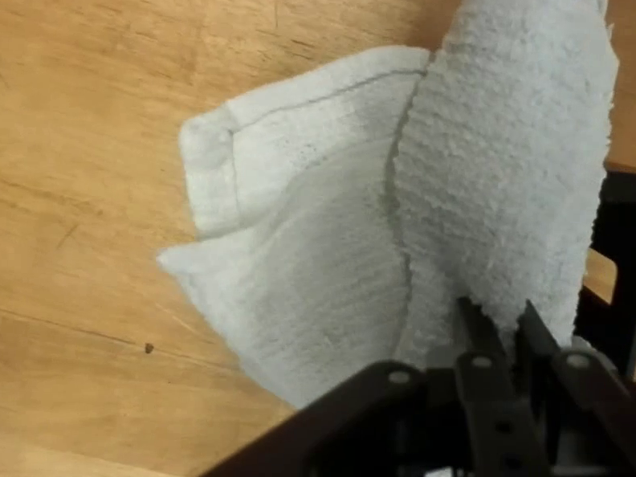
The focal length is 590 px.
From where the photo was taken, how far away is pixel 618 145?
1.043ft

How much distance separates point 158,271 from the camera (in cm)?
34.1

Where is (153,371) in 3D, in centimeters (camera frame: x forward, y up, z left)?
(35.6, -7.8, 9.4)

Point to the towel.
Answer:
(507, 149)

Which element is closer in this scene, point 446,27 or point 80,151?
point 446,27

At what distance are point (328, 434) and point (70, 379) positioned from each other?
0.30m

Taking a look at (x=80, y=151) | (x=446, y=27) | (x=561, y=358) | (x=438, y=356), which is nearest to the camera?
(x=561, y=358)

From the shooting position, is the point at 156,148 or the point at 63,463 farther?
the point at 63,463

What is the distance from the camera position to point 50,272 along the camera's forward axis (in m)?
0.34

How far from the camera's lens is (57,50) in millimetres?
318

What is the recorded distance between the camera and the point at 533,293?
15.2 cm

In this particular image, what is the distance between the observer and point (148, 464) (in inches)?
14.53

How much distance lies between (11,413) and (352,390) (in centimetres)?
31.7

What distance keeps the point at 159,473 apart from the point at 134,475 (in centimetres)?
1.5

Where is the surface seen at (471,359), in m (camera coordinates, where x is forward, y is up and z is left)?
(0.125, -0.026, -0.033)

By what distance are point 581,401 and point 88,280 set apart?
29.7cm

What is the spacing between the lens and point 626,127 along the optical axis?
31.6cm

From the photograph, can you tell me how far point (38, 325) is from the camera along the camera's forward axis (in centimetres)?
35.1
